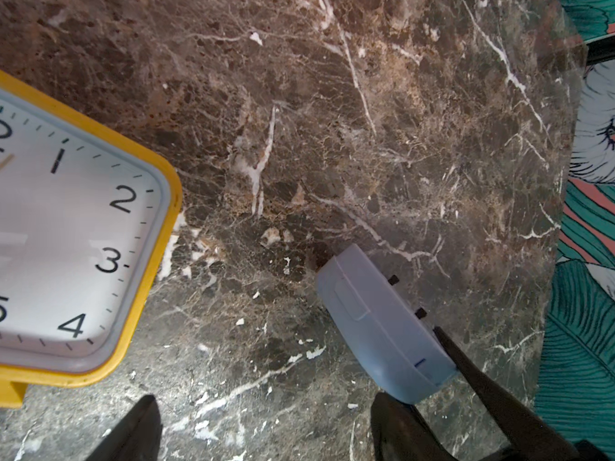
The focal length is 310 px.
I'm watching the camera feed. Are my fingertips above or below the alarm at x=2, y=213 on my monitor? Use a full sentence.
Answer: In the picture, the fingertips are below the alarm at x=2, y=213.
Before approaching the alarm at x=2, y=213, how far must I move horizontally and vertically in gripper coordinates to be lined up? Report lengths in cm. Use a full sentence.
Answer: The alignment correction needed for the alarm at x=2, y=213 in the end effector's frame is 9.9 cm left and 4.2 cm up.
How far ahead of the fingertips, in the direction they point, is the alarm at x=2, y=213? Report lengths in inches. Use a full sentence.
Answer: The gripper's remaining advance to be level with the alarm at x=2, y=213 is 1.8 in.
